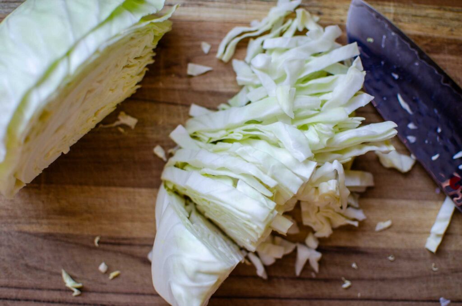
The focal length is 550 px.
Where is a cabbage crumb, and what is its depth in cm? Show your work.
Location: (440, 225)
Opposite edges: (429, 250), (450, 197)
Span in pixels = sqrt((450 - 429)^2 + (250 - 197)^2) = 57 px
Physical span ≈ 3.3 cm
Distance = focal length * physical span / span in pixels = 550 * 3.3 / 57 = 31.8 cm
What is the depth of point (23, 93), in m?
0.246
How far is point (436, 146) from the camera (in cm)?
30.9
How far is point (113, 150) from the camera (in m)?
0.314
